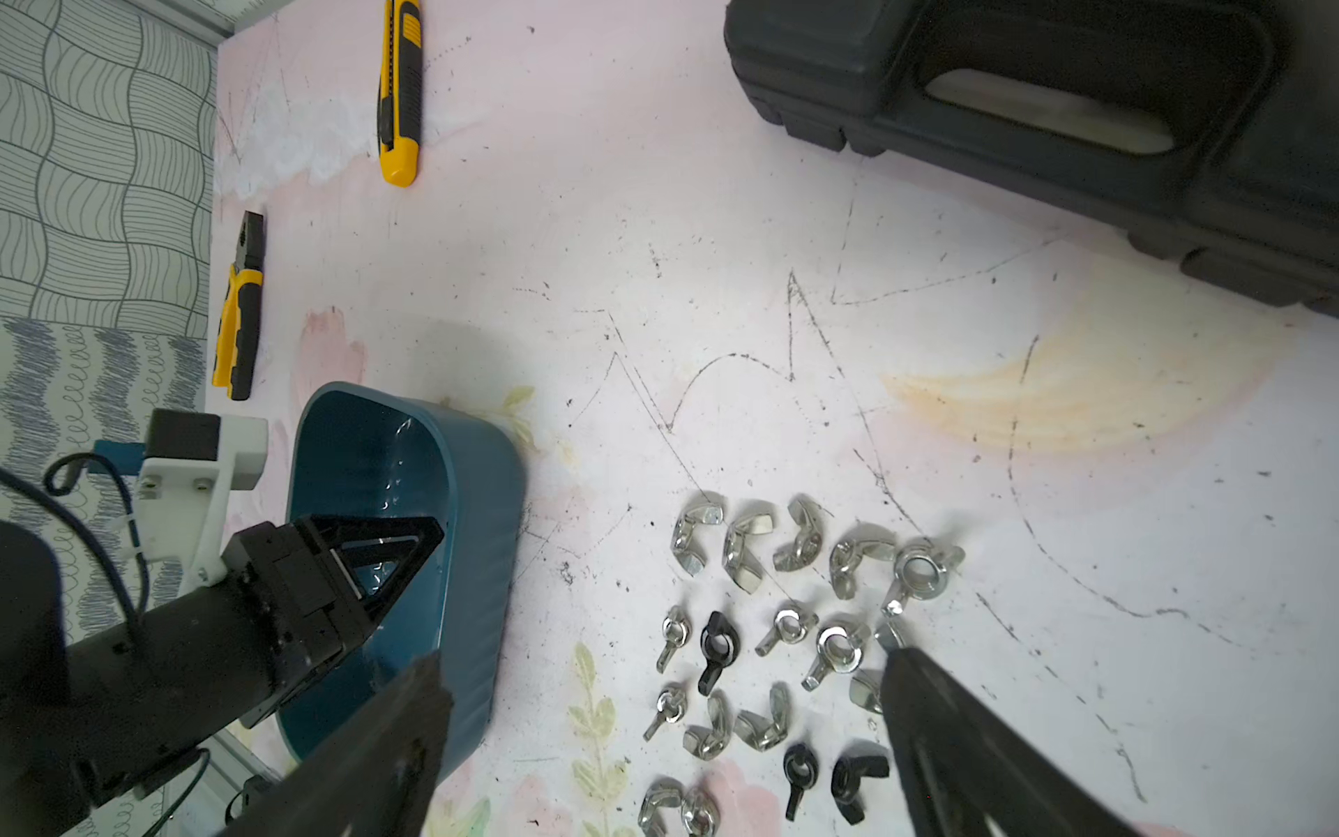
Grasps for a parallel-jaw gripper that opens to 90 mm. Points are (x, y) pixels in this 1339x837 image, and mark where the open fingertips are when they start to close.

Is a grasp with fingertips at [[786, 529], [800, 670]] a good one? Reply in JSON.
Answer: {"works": false, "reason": "misses"}

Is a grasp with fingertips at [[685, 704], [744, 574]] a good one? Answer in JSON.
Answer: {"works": false, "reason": "blocked"}

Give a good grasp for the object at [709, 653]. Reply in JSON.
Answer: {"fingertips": [[713, 580], [724, 712]]}

